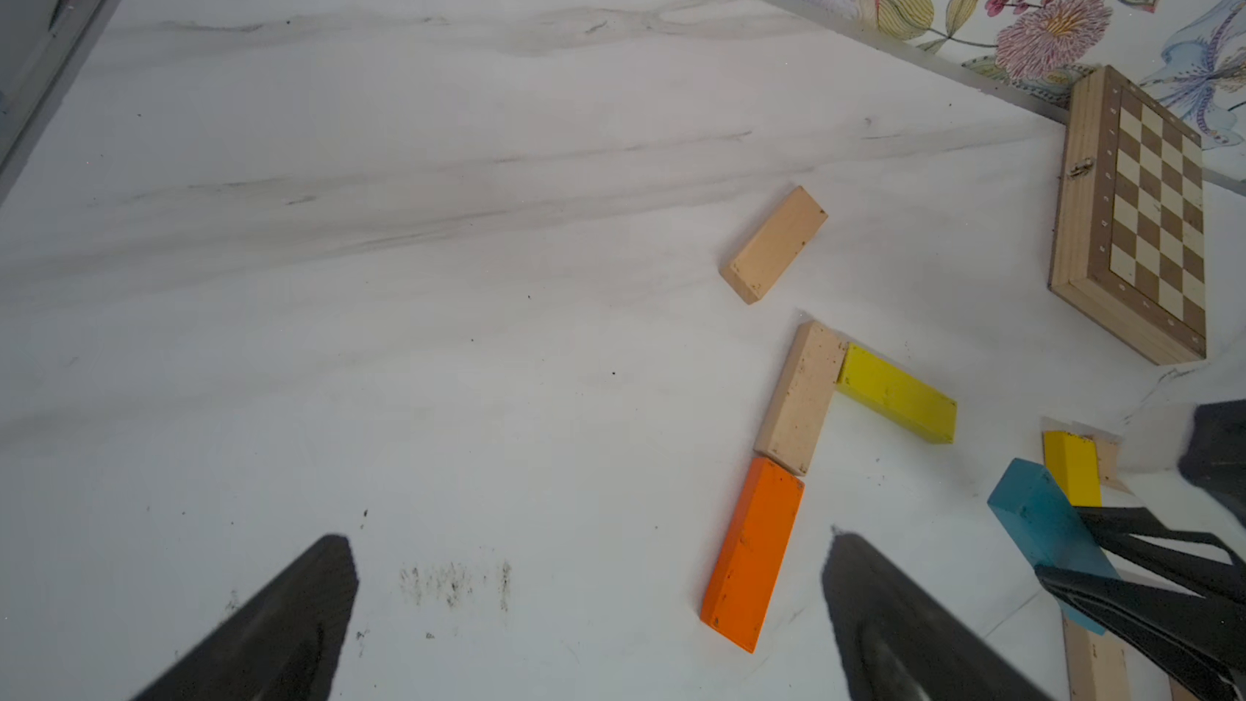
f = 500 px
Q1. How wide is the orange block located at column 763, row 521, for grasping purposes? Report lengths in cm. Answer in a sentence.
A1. That'd be about 3.4 cm.

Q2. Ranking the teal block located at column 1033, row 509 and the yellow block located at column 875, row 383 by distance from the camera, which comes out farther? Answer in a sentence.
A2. The yellow block is further.

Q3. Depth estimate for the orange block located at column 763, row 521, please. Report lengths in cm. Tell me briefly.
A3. Approximately 27.5 cm.

